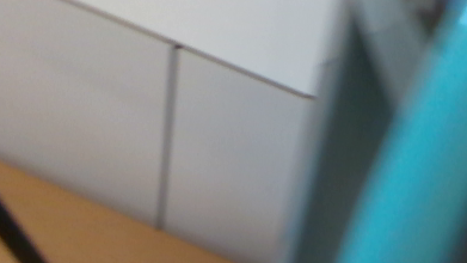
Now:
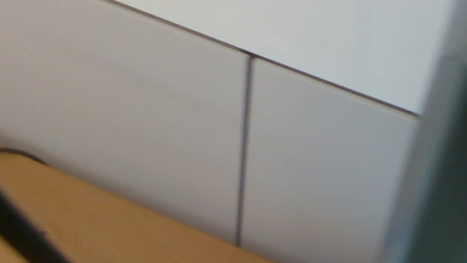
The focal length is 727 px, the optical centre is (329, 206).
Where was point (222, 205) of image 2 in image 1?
[145, 190]
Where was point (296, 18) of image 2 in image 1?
[220, 10]
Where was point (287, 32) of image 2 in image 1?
[211, 23]
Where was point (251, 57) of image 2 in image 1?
[175, 47]
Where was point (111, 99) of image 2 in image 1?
[39, 86]
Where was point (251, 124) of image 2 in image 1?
[175, 111]
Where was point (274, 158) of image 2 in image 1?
[196, 144]
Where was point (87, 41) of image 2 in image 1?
[19, 29]
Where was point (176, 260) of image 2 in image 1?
[99, 240]
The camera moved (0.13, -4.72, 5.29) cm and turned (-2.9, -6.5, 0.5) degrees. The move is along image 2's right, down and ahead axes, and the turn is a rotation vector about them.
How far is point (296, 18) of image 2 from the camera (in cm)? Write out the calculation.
Same point in image 1: (220, 10)
Lens distortion: small
Corrected for the turn = (220, 10) rotated by (2.9, 6.5, -0.5) degrees = (300, -27)
Shift in y = -27 - 18 = -45 px
Pixels from centre = -27 - 206 = -233 px
Depth = (focal length * move down - pixels from centre * move ahead) / shift = (727 * (-4.72) - (-233) * 5.29) / (-45) = (-3431.44 - (-1232.57)) / (-45) = -2198.87 / (-45) = 48.9 cm
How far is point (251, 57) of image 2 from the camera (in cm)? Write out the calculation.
Same point in image 1: (175, 47)
Lens distortion: small
Corrected for the turn = (175, 47) rotated by (2.9, 6.5, -0.5) degrees = (257, 12)
Shift in y = 12 - 57 = -45 px
Pixels from centre = 12 - 206 = -194 px
Depth = (focal length * move down - pixels from centre * move ahead) / shift = (727 * (-4.72) - (-194) * 5.29) / (-45) = (-3431.44 - (-1026.26)) / (-45) = -2405.18 / (-45) = 53.4 cm
